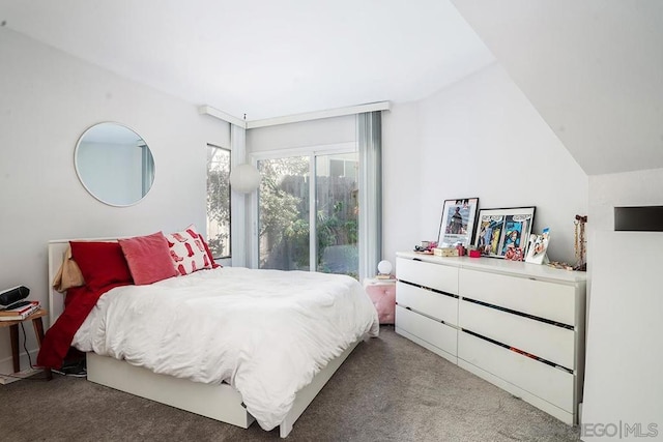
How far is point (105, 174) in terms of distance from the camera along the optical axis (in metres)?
2.89

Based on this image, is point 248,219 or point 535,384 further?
point 248,219

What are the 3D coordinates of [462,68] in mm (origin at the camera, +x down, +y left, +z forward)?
(-1387, -1193, 2955)

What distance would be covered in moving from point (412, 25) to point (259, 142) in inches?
111

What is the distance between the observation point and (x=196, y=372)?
1733 mm

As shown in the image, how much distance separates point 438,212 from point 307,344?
2.26 meters

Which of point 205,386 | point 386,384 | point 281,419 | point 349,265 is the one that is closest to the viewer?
point 281,419

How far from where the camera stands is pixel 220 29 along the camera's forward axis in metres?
2.31

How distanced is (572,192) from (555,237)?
35 centimetres

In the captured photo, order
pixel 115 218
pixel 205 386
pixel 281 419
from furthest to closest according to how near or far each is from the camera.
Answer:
pixel 115 218 > pixel 205 386 > pixel 281 419

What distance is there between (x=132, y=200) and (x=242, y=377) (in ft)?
7.63

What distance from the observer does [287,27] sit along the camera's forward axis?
2299mm

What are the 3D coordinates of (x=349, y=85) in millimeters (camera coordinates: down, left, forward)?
(-1381, -184, 3303)

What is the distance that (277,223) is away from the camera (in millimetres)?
4535

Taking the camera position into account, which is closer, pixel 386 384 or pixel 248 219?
pixel 386 384

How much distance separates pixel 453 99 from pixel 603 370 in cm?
260

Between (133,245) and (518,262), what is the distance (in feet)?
9.60

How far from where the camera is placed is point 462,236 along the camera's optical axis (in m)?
3.07

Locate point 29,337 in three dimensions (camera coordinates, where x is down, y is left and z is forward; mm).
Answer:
(878, 2264, 2434)

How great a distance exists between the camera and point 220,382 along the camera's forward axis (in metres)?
1.72

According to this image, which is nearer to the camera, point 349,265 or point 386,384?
point 386,384

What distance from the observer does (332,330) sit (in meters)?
2.08

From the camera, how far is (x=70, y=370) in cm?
236
